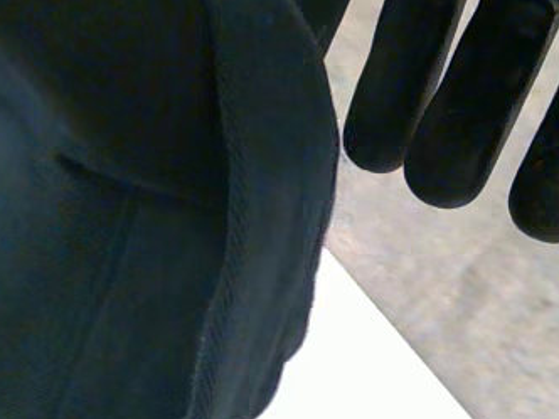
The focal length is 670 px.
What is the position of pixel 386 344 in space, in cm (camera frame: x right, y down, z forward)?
(12.0, 15.1, 73.5)

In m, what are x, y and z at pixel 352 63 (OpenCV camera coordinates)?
(0.094, -0.186, 0.840)

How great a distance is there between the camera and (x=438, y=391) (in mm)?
723

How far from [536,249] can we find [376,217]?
0.201 meters

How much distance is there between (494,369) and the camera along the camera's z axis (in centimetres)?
70.8

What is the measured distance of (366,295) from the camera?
31.89 inches

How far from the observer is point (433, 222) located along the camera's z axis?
2.499 ft

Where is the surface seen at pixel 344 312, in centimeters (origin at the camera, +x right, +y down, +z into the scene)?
(7.3, 11.5, 73.8)

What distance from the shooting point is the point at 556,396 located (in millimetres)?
665

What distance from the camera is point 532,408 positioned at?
68.0 cm

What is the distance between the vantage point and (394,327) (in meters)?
0.785

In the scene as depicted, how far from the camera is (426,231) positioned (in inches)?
30.16

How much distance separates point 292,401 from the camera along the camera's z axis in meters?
0.548
